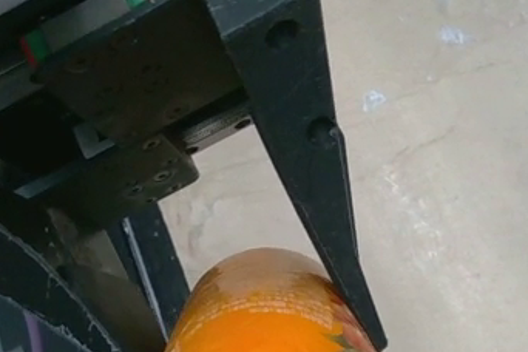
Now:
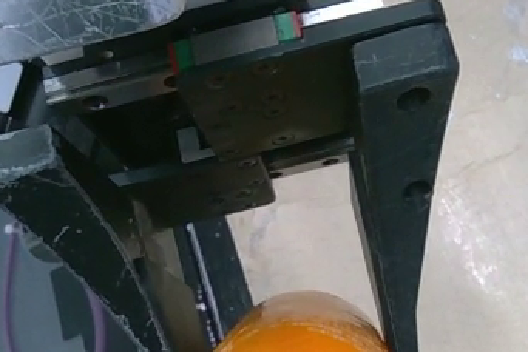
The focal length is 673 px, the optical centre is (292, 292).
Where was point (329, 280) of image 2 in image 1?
hidden
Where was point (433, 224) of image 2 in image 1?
[371, 212]
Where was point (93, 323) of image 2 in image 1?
[29, 336]
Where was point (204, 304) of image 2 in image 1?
[149, 305]
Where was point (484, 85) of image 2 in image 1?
[414, 68]
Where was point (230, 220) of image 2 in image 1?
[167, 218]
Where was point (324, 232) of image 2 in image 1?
[263, 226]
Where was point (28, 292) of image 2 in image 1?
out of view
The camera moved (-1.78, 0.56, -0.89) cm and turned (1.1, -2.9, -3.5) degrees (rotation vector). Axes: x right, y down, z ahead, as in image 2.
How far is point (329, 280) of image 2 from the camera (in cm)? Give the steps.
Same point in image 1: hidden, so can't triangulate
Depth: about 48.6 cm
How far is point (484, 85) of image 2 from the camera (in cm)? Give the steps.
Same point in image 1: (414, 68)
Lens distortion: small
Without the rotation = (414, 68) rotated by (-1.1, 2.9, 3.5) degrees = (462, 89)
Disparity in x = 462 - 484 = -22 px
Pixels from centre = 462 - 292 = 170 px
Depth = (focal length * move right - pixels from centre * move ahead) / disparity = (673 * (-1.78) - 170 * (-0.89)) / (-22) = (-1197.94 - (-151.3)) / (-22) = -1046.64 / (-22) = 47.6 cm
